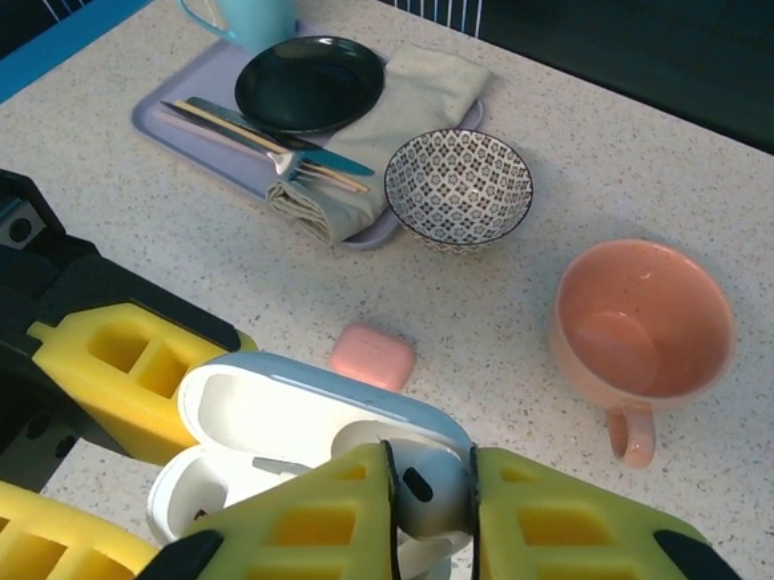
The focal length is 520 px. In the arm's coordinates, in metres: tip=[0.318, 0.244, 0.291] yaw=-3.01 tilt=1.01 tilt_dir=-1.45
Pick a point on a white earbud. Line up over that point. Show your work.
White earbud: pixel (428, 488)
Going straight down, the gripper lands at: (435, 475)
Offset right in the image ≈ -0.002 m
Offset up in the image ≈ -0.004 m
Image right, in the arm's axes = (cos(yaw), sin(yaw)) = (cos(-3.01), sin(-3.01)) = (-0.991, -0.131)
Image up, in the arm's axes = (-sin(yaw), cos(yaw)) = (0.131, -0.991)
Move = offset right × image right + offset up × image up = -0.002 × (-0.991, -0.131) + (-0.004) × (0.131, -0.991) = (0.001, 0.004) m
Target = tip + move = (0.318, 0.244) + (0.001, 0.004) = (0.319, 0.248) m
Length of the move = √(0.001² + 0.004²) = 0.004 m
Lined up before moving (within 0.02 m)? 0.004 < 0.02, so yes
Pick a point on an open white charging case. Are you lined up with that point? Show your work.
Open white charging case: pixel (302, 415)
Going straight down, the gripper lands at: (435, 475)
Offset right in the image ≈ -0.025 m
Offset up in the image ≈ 0.010 m
Image right, in the arm's axes = (cos(yaw), sin(yaw)) = (cos(-3.01), sin(-3.01)) = (-0.991, -0.131)
Image up, in the arm's axes = (-sin(yaw), cos(yaw)) = (0.131, -0.991)
Move = offset right × image right + offset up × image up = -0.025 × (-0.991, -0.131) + 0.010 × (0.131, -0.991) = (0.026, -0.007) m
Target = tip + move = (0.318, 0.244) + (0.026, -0.007) = (0.344, 0.237) m
Length of the move = √(0.026² + (-0.007)²) = 0.027 m
Lined up (within 0.02 m)? 0.027 ≥ 0.02, so no
